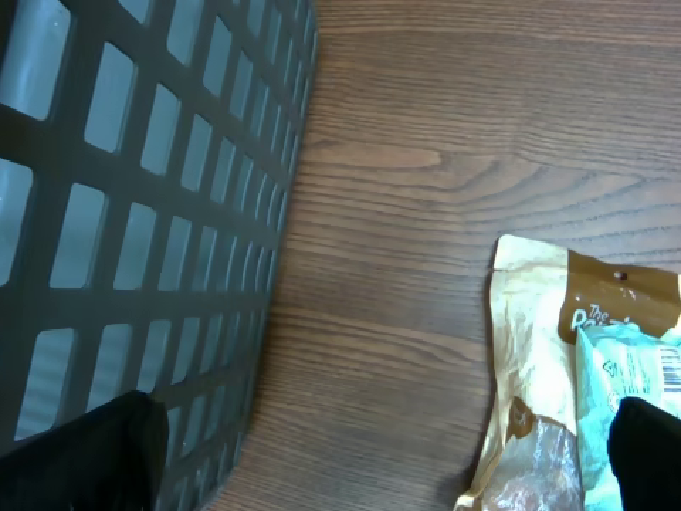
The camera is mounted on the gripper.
Query: If the camera pans left, will the tan snack bag at (562,291) drift toward the middle of the frame?
Result: no
Query: What sign is the teal packet at (634,364)'s horizontal offset from centre if rightward counts as positive, positive or negative?
Result: positive
Query: Suppose the teal packet at (634,364) gets flicked horizontally so it crosses the whole picture before leaving. Does it go right or left?
Result: left
